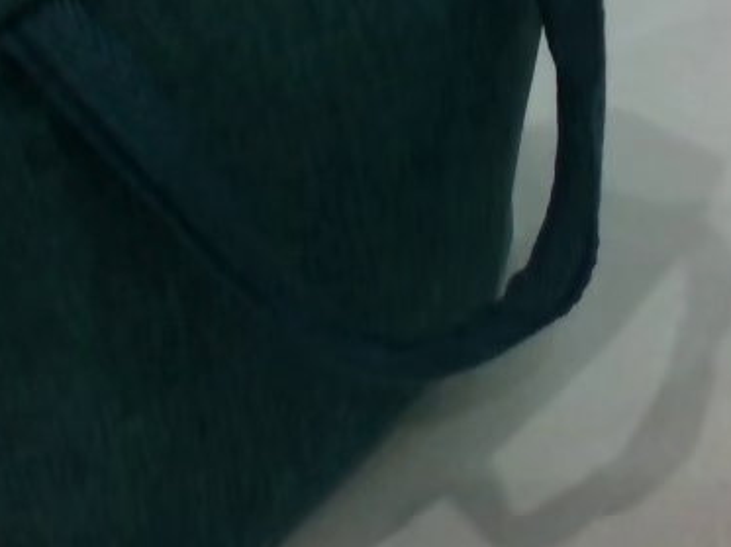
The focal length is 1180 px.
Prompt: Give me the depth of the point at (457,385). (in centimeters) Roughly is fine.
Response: 38 cm

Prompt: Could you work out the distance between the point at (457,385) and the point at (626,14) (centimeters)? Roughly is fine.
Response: 22 cm

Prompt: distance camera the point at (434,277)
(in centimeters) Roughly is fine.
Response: 30 cm

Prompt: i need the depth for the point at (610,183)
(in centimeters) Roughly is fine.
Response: 44 cm

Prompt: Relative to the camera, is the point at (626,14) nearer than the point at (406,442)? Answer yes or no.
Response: no

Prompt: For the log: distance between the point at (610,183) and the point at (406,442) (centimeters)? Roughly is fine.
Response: 13 cm

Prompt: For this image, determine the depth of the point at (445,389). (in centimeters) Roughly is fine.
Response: 38 cm

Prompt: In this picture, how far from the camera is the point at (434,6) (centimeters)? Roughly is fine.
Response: 26 cm

